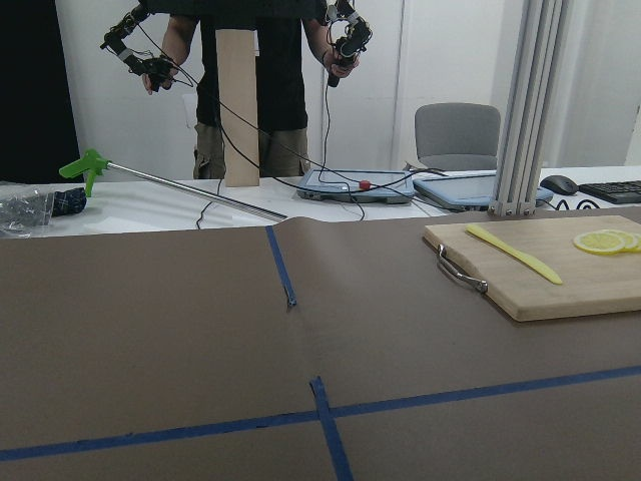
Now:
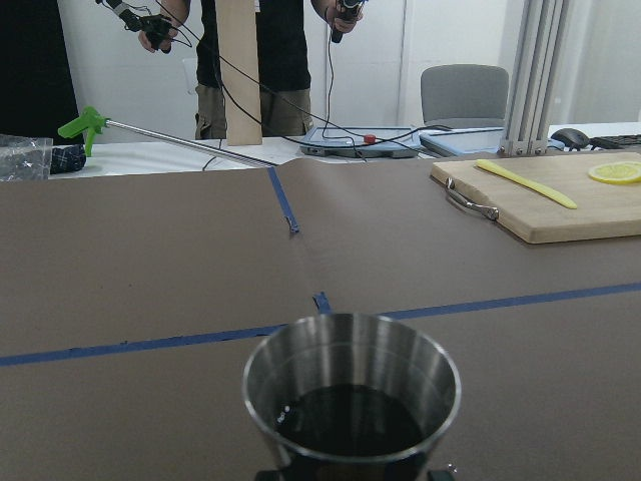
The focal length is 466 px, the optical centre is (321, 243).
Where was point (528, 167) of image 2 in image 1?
[516, 233]
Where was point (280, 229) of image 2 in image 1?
[278, 301]
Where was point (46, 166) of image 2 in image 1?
[48, 212]
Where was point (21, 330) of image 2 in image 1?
[30, 417]
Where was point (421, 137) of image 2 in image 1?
[414, 183]
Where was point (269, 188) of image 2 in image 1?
[268, 251]
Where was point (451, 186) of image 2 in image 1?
[442, 254]
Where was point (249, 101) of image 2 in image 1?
[248, 146]
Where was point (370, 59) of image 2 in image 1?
[365, 95]
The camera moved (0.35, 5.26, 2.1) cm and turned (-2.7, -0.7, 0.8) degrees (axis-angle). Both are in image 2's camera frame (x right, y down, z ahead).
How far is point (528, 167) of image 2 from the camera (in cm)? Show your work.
Match in image 1: (516, 233)
Lens distortion: small
Corrected for the turn = (516, 233) rotated by (2.7, 0.7, -0.8) degrees = (523, 208)
Disparity in y = 208 - 167 = 41 px
Pixels from centre = 208 - 243 = -35 px
Depth = (focal length * move down - pixels from centre * move ahead) / disparity = (466 * 5.26 - (-35) * 2.1) / 41 = (2451.16 - (-73.5)) / 41 = 2524.66 / 41 = 61.6 cm
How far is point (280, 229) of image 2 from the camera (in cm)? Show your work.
Match in image 1: (278, 301)
Lens distortion: small
Corrected for the turn = (278, 301) rotated by (2.7, 0.7, -0.8) degrees = (285, 279)
Disparity in y = 279 - 229 = 50 px
Pixels from centre = 279 - 243 = 36 px
Depth = (focal length * move down - pixels from centre * move ahead) / disparity = (466 * 5.26 - 36 * 2.1) / 50 = (2451.16 - 75.6) / 50 = 2375.56 / 50 = 47.5 cm
